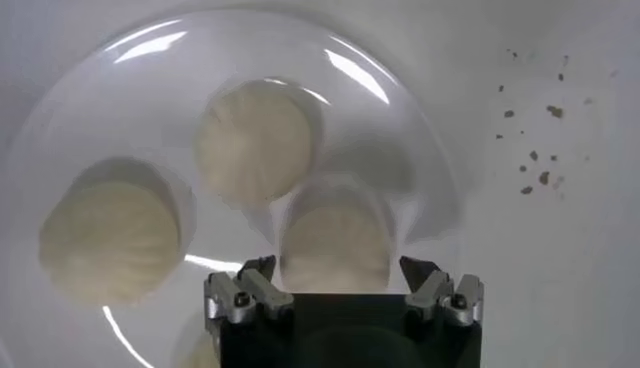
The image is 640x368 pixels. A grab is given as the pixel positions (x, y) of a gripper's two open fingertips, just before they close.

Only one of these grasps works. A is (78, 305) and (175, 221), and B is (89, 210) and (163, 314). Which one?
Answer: A

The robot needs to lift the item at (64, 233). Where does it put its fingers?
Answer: [[90, 312], [128, 187]]

